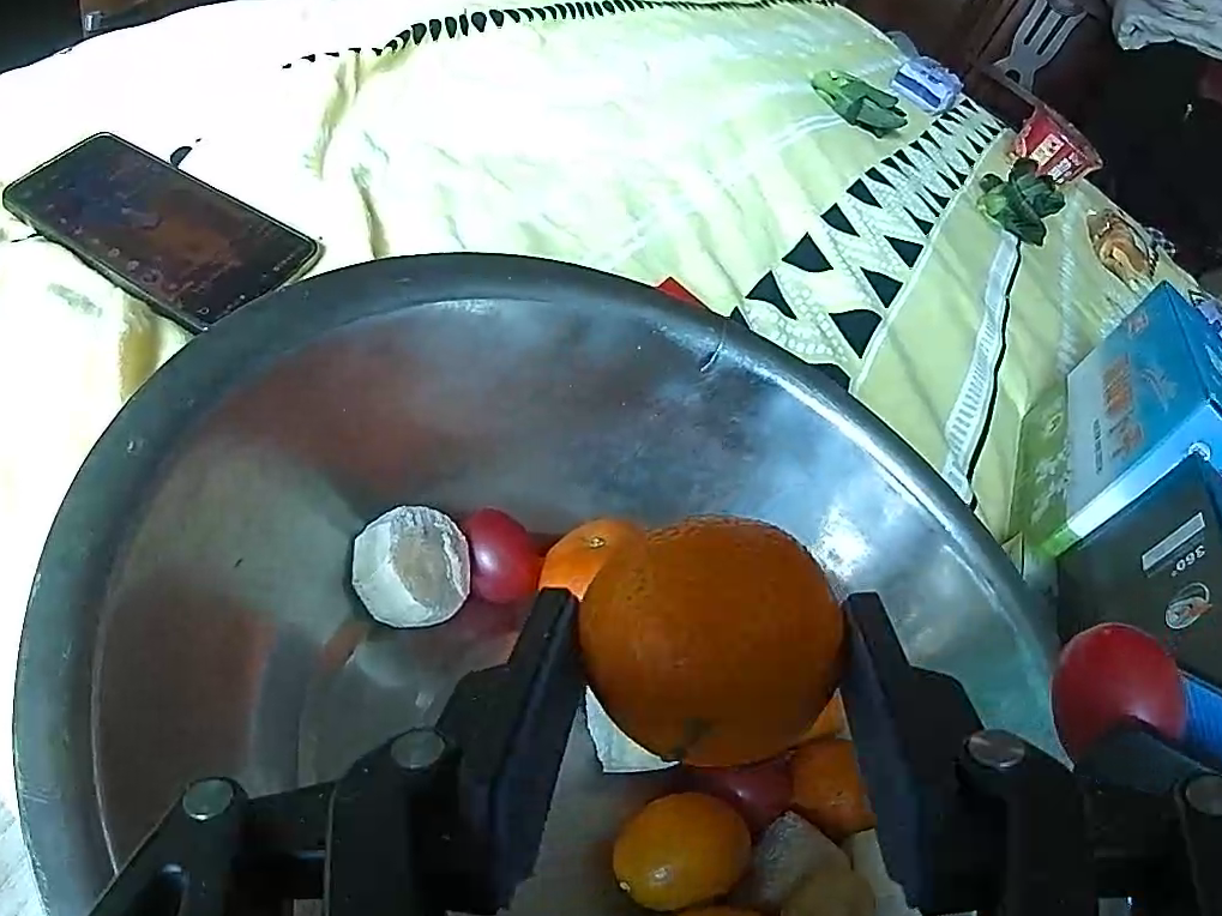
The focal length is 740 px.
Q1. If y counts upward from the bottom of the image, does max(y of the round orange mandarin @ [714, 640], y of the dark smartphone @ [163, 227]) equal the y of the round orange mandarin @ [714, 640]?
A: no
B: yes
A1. A

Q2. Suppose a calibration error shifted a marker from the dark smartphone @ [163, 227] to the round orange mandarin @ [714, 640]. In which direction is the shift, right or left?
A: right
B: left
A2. A

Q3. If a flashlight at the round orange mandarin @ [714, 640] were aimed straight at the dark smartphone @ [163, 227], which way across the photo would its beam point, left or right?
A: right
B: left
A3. B

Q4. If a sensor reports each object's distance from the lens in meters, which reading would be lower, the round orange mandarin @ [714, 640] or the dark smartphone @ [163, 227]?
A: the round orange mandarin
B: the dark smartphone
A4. A

